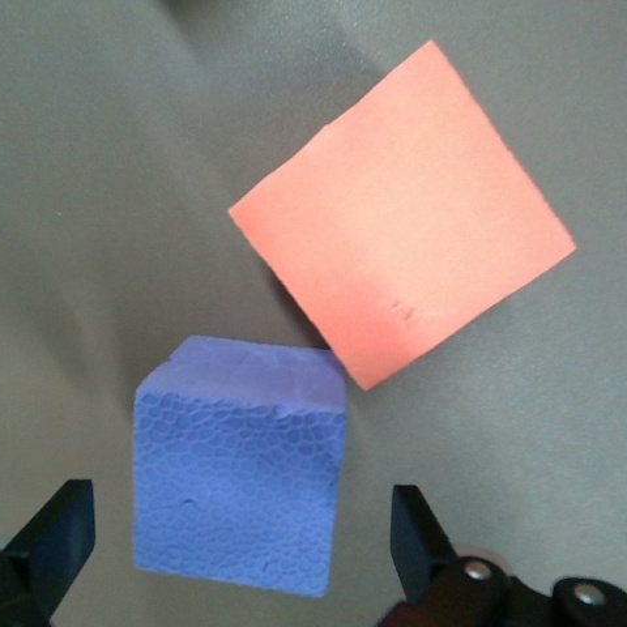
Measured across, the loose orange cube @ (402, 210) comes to 60 millimetres.
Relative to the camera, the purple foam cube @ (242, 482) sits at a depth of 141 millimetres.
